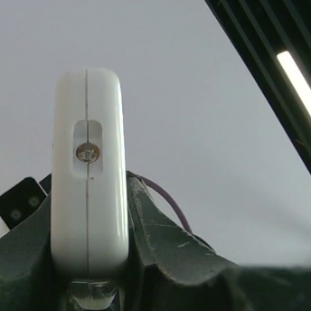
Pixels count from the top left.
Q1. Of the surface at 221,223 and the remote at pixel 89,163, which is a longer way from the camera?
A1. Probably the surface at 221,223.

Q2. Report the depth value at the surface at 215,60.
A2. 94.5 cm, roughly.

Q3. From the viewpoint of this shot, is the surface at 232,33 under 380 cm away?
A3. yes

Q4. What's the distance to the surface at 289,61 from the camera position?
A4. It's about 245.2 cm away.

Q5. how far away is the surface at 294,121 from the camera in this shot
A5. Somewhere near 275.7 cm.

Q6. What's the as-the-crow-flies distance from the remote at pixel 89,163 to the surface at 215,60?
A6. The distance is about 89.9 cm.

